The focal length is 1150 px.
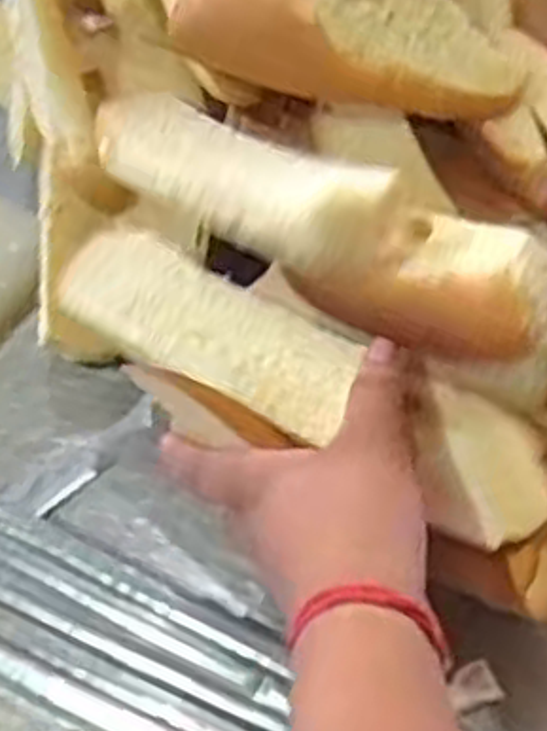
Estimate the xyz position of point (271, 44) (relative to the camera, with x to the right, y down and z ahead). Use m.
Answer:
(-0.001, -0.128, 0.451)

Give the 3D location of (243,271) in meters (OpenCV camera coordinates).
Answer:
(-0.011, -0.037, 0.450)

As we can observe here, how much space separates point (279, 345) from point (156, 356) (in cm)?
5.6

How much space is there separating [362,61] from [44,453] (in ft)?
0.76

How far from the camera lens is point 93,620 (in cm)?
46.3

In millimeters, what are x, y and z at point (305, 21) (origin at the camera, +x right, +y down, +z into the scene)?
(13, -135, 441)

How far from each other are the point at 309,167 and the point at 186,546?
174 mm

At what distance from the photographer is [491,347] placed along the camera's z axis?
1.268 ft

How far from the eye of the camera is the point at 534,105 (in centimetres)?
43.0

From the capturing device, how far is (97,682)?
17.02 inches

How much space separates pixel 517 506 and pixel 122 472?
206 mm

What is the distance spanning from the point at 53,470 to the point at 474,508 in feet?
0.71

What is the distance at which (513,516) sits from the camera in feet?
1.25

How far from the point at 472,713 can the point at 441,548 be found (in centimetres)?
8.0

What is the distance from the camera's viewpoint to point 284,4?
1.456 ft

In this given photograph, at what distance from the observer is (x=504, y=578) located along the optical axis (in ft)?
1.31

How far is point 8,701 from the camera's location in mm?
424

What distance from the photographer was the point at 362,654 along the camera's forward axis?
31.3 centimetres
